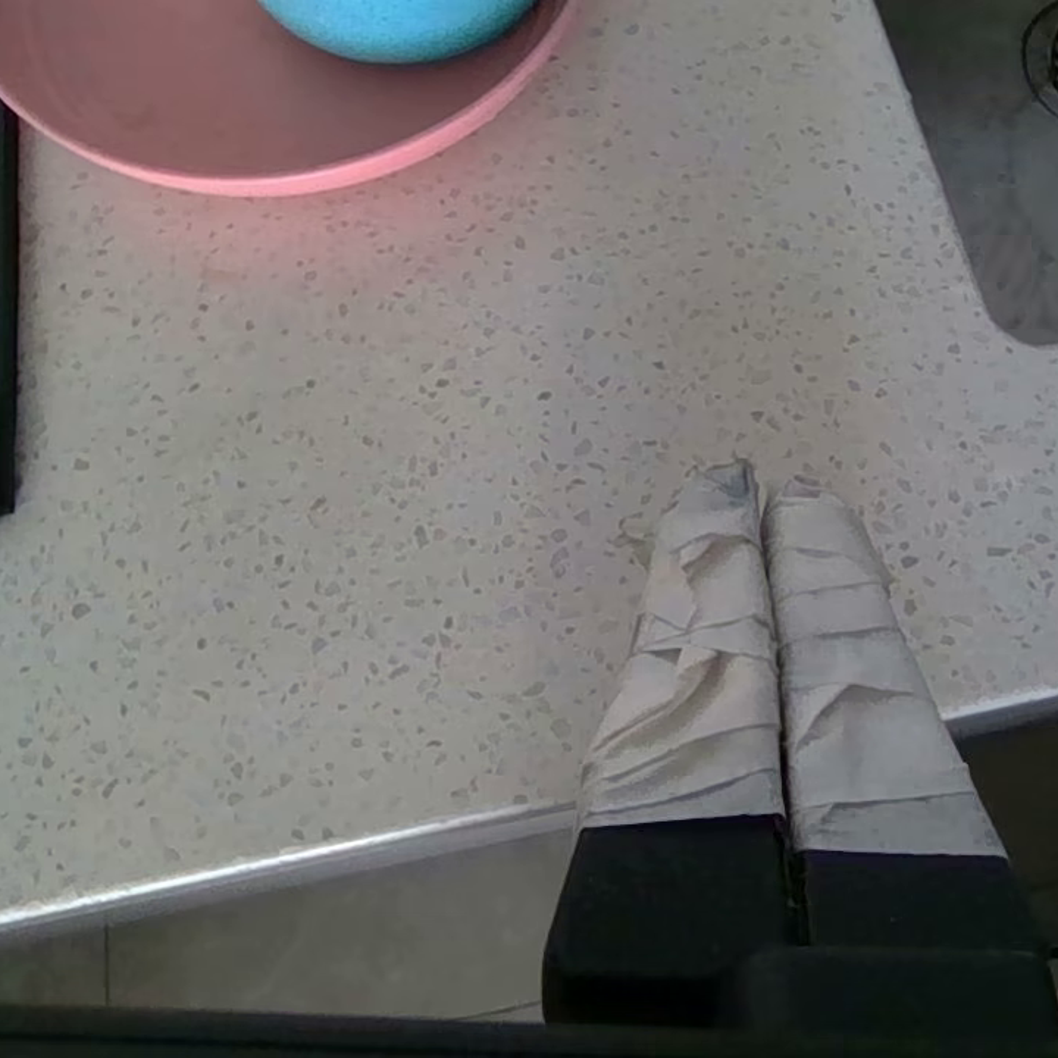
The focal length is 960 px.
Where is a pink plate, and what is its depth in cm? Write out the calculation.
Position in the image: (175, 85)
Edges: (2, 97), (513, 97)
Size in pixels = 513 - 2 = 511 px
Physical size ~ 14.8 cm
Depth = focal length * physical size / size in pixels = 960 * 14.8 / 511 = 27.8 cm
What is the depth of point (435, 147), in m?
0.286
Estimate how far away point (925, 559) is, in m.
0.270
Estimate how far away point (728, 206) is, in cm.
30.4
